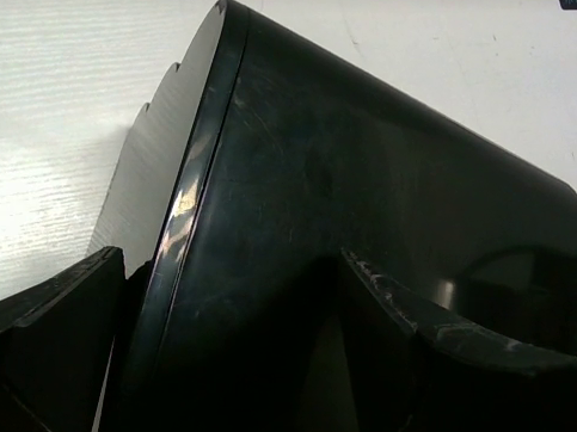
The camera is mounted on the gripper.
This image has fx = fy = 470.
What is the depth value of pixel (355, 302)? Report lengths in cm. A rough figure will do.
12
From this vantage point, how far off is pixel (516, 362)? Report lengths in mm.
65
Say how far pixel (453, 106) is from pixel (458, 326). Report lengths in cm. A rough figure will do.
41
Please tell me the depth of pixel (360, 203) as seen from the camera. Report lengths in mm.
152
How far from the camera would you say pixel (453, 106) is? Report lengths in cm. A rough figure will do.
46
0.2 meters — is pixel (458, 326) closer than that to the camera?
Yes
